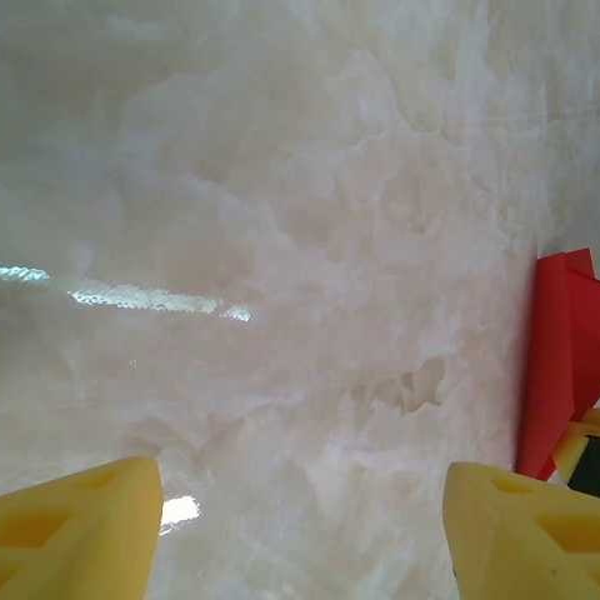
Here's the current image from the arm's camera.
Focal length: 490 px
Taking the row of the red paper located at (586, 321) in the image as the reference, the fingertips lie below it.
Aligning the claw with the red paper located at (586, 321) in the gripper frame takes 0.191m to the right and 0.083m down.
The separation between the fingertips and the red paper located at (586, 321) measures 0.305m.
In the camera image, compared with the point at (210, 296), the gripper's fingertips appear lower.
